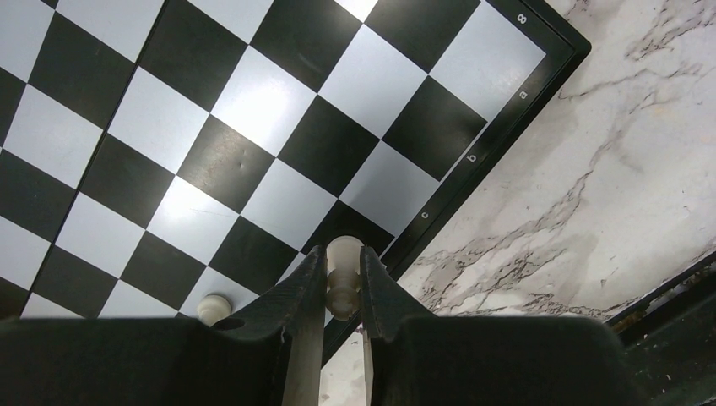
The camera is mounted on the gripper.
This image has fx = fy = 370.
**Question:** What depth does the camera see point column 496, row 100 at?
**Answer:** 5.8 in

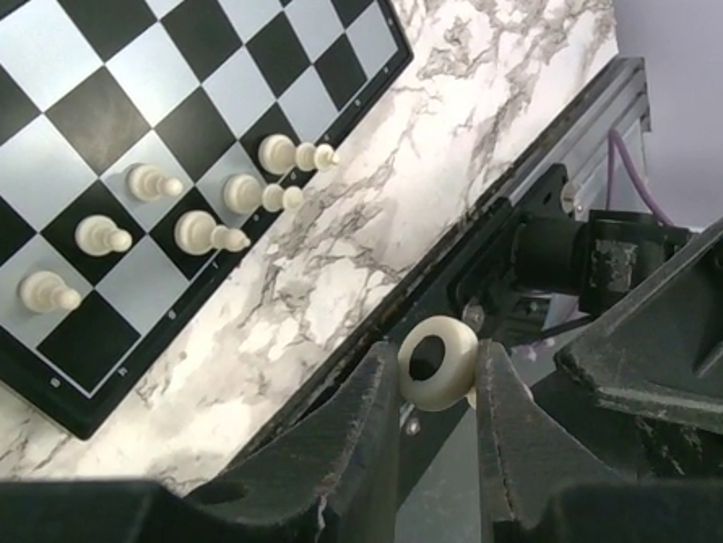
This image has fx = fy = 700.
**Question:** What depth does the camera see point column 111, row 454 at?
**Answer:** 13.4 in

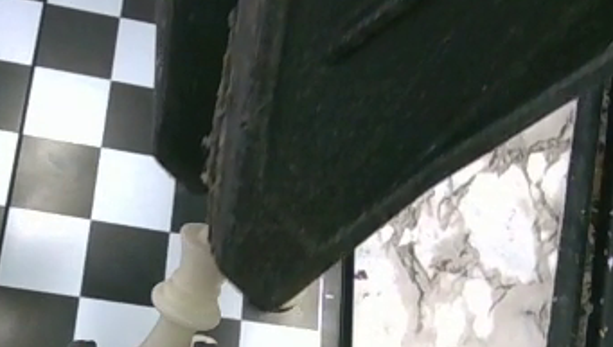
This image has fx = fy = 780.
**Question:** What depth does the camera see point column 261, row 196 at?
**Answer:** 4.0 in

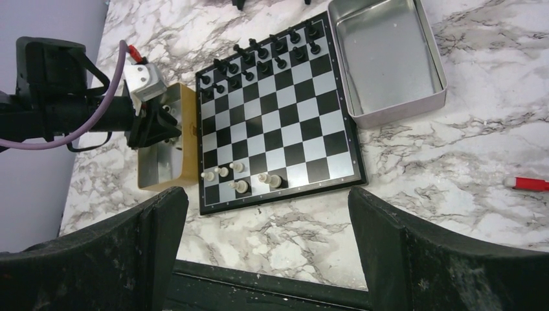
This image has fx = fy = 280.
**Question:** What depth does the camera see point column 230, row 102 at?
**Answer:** 19.6 in

